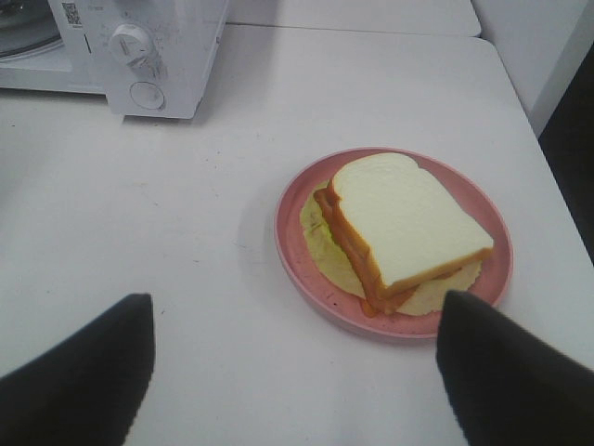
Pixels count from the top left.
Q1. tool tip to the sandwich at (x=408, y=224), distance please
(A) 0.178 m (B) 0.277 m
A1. (B)

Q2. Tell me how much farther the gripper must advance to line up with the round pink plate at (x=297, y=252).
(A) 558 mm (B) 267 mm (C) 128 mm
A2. (B)

